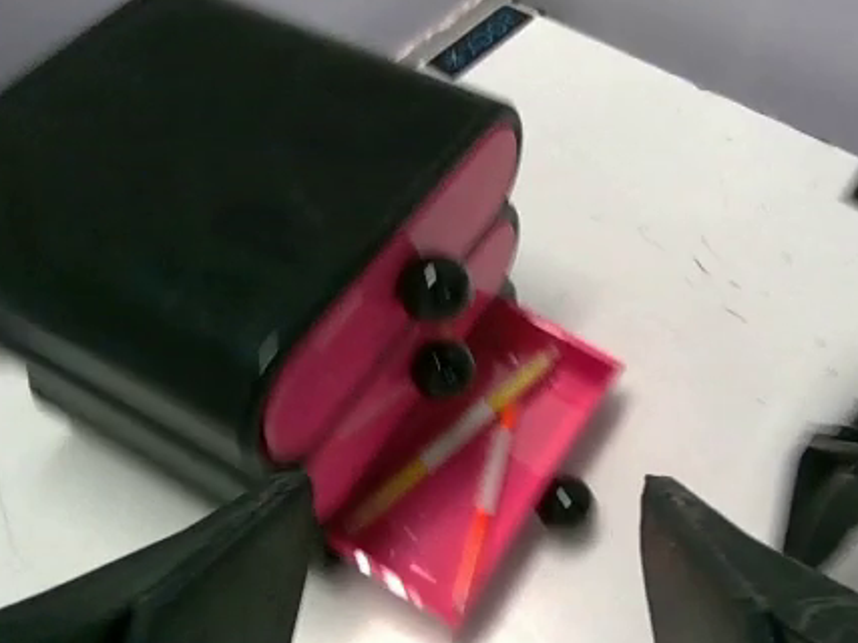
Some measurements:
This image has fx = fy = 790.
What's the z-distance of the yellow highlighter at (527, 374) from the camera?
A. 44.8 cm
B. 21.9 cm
A
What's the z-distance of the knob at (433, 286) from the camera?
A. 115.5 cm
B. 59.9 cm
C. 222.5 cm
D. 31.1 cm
D
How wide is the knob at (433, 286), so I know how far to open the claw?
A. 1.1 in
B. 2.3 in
A
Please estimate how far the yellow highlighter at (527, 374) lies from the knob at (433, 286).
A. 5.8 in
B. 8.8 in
A
